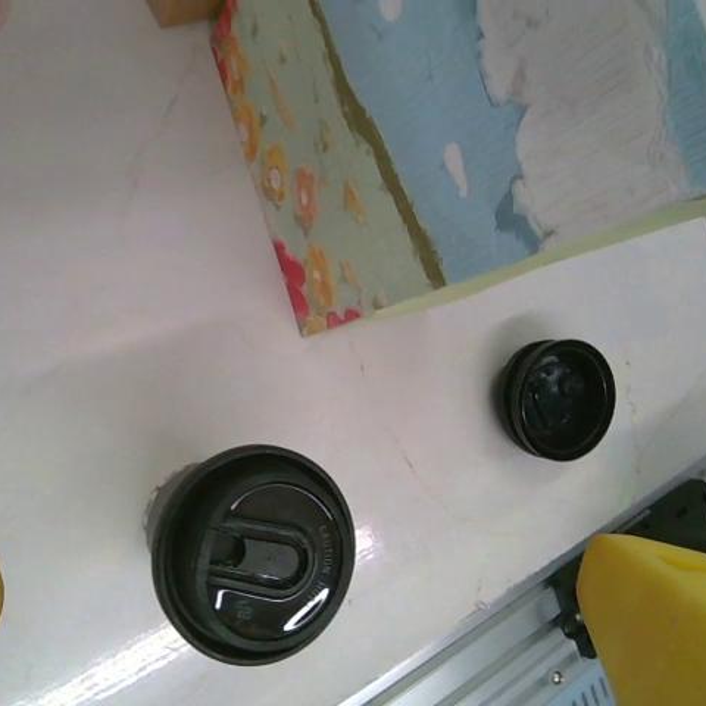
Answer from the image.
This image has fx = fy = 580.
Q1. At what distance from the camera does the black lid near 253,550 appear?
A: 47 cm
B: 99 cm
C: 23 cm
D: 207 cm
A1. C

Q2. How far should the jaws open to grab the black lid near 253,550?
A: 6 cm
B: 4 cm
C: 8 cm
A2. C

